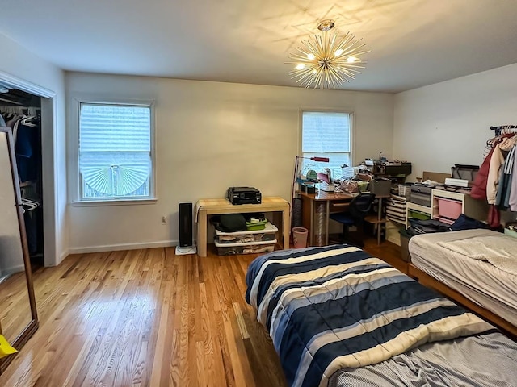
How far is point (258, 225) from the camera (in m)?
4.094
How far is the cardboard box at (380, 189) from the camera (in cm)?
448.0
